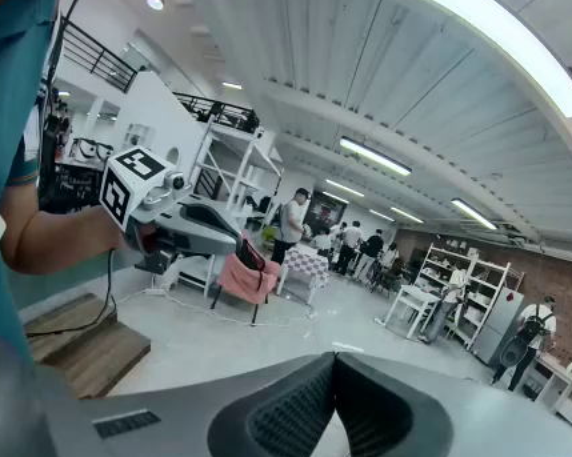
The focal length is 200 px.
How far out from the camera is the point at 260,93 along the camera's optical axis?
3.444m

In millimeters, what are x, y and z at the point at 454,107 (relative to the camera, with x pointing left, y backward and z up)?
(-1834, -1664, 1505)

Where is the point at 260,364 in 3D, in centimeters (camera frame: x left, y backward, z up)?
(31.9, -184.0, -138.3)

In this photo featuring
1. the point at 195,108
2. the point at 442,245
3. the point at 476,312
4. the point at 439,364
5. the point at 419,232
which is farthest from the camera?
the point at 195,108

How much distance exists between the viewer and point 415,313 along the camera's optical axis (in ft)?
13.855

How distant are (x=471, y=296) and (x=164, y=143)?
10.167m

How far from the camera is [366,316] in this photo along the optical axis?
12.108 feet

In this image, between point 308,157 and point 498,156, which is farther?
point 308,157

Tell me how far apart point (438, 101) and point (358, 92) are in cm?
111.5

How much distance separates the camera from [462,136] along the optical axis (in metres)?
2.010

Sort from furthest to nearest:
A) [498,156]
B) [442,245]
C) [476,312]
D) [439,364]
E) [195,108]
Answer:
[195,108], [442,245], [476,312], [439,364], [498,156]

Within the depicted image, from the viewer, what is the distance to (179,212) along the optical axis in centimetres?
28.5

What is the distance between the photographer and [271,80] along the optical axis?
10.380 ft

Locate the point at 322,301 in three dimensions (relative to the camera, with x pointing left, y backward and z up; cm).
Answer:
(-69.2, -383.2, -147.9)

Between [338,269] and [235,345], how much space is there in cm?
503.4

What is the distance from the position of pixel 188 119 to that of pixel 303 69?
5.938 m

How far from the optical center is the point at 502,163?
6.030 ft

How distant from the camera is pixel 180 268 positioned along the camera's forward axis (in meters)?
2.839

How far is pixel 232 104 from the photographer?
27.566 feet

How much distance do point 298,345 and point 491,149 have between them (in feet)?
12.299

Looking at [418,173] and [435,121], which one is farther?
[418,173]

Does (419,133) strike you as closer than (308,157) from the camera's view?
Yes

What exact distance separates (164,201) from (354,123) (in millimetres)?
3464
